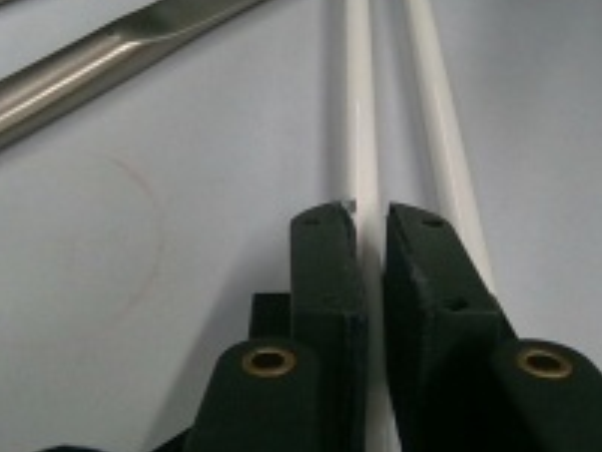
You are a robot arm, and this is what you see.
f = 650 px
Question: camera to pixel x=181, y=264 distance pls
Answer: 11.3 centimeters

Question: How much distance separates the camera from pixel x=202, y=154?
Answer: 12.5 centimeters

Question: Camera-to-pixel x=55, y=145 range?
Answer: 12.3 centimeters

Question: Is pixel x=420, y=31 or is pixel x=181, y=261 the farther one from the camera?
Answer: pixel x=420, y=31

